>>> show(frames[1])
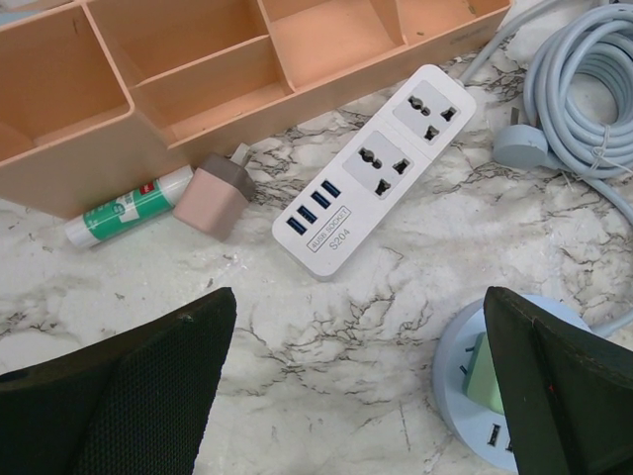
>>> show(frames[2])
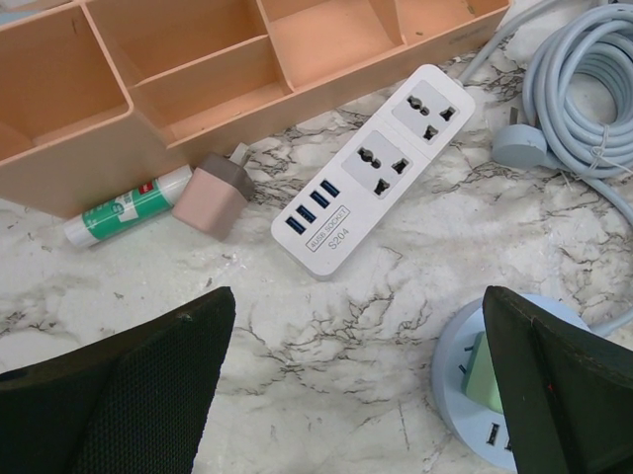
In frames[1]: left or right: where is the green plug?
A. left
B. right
B. right
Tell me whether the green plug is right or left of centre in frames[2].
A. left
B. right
B. right
